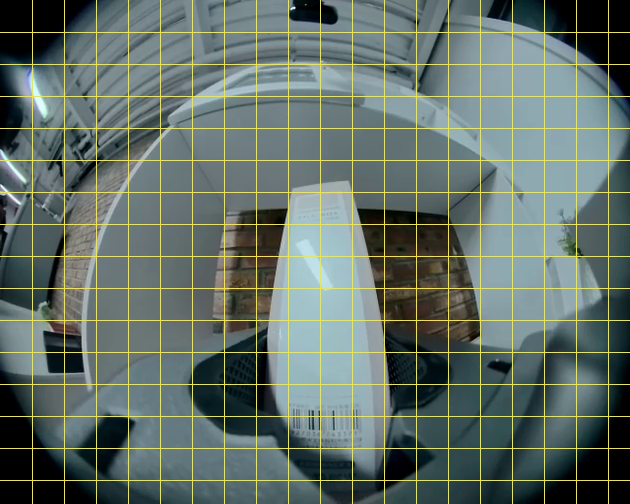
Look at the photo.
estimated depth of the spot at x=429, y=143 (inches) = 7.9
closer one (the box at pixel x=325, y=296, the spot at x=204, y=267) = box at pixel x=325, y=296
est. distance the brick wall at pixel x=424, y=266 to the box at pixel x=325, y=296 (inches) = 18.6
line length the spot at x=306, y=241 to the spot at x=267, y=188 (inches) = 10.1
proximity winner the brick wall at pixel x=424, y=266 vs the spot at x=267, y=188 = spot at x=267, y=188
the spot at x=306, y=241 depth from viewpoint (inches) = 3.9
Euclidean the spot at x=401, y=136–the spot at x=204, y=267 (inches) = 17.1
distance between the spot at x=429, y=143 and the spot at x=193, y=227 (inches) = 17.9
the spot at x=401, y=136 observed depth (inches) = 7.8
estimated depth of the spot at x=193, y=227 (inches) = 8.5
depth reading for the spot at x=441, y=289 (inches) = 15.6
